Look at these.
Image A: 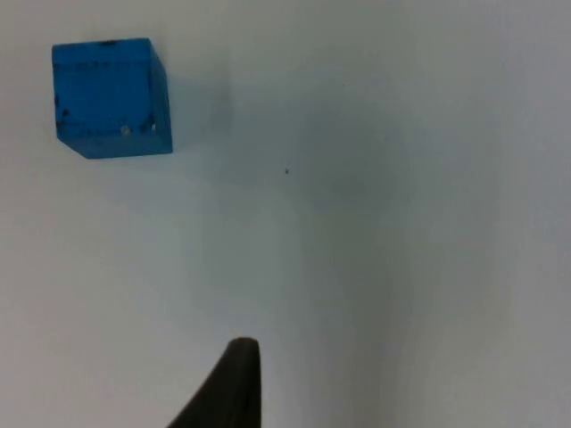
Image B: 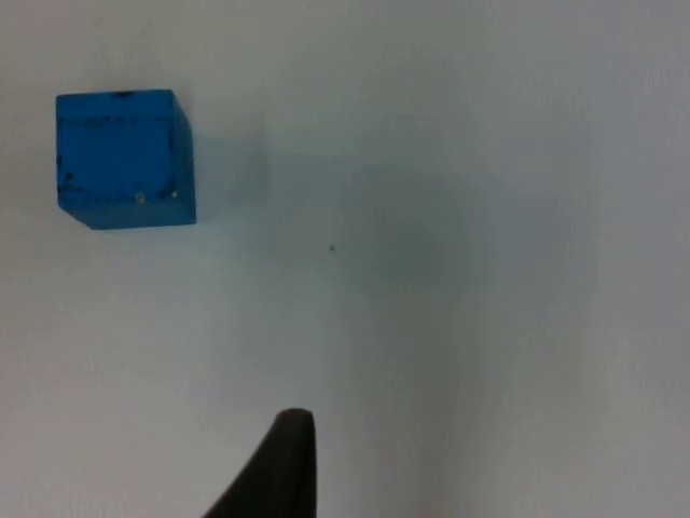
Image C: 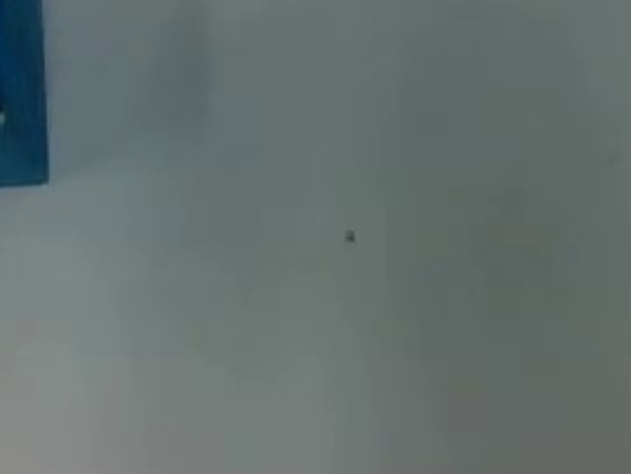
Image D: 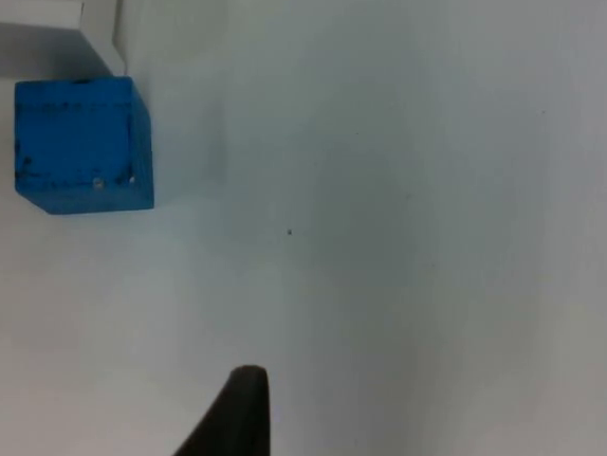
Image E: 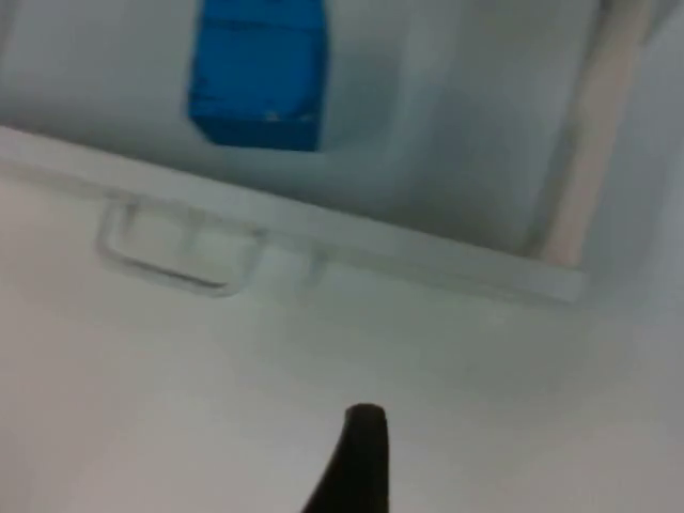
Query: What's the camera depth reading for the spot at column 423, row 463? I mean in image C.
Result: about 12.5in
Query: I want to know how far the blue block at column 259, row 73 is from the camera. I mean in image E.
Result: about 10.1in
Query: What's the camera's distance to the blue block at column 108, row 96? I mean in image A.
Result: about 11.0in
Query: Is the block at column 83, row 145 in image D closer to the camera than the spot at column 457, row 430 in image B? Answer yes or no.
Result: yes
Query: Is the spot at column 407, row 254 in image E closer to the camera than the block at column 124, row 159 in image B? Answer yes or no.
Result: yes
